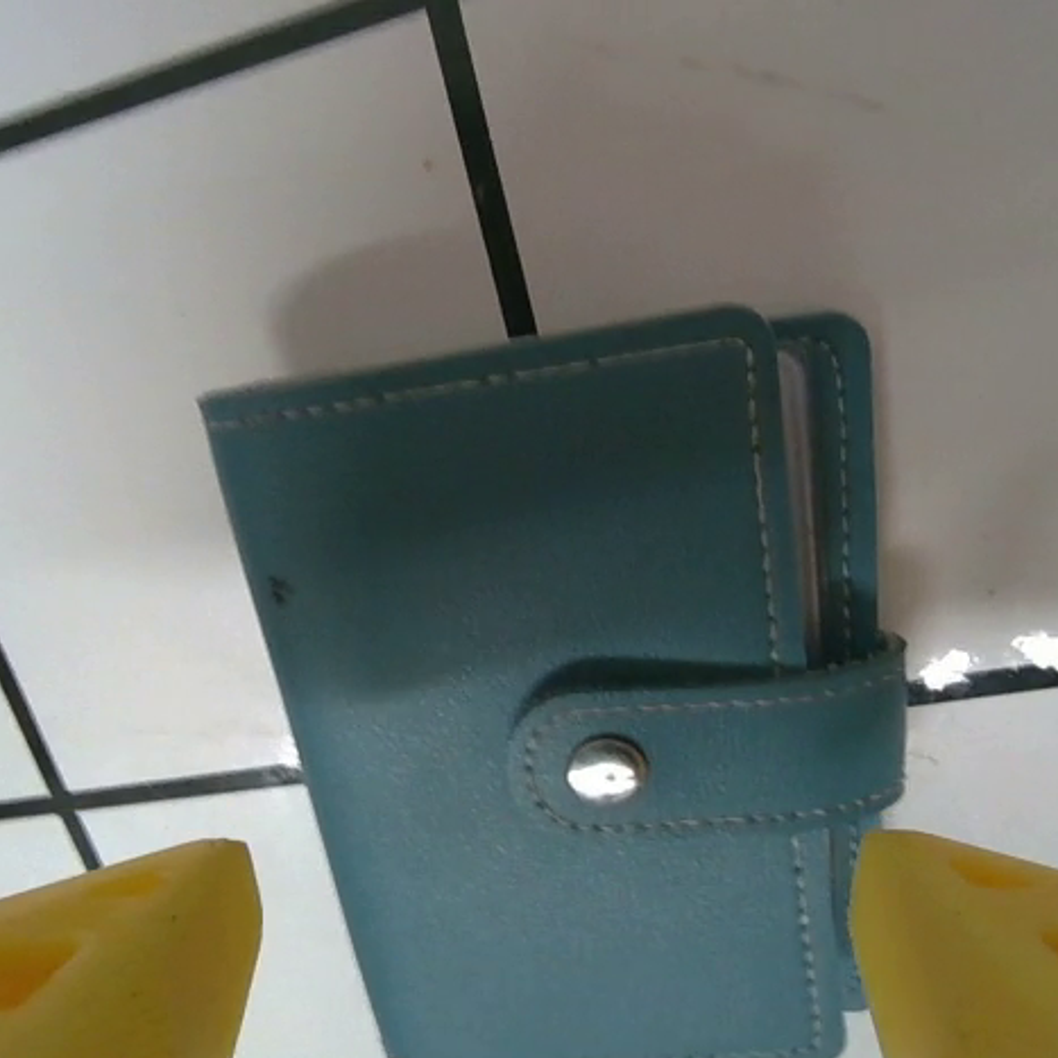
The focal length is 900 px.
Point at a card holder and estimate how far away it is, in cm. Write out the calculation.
Position in the image: (535, 683)
Edges: (301, 760), (903, 665)
Size in pixels = √((903 − 301)² + (760 − 665)²) = 609 px
True size ≈ 7.6 cm
Distance = focal length × true size / size in pixels = 900 × 7.6 / 609 = 11.2 cm
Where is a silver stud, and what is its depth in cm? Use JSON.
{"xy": [603, 773], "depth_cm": 10.8}
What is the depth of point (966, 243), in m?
0.10
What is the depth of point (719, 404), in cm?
9.4
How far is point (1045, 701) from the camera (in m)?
0.12
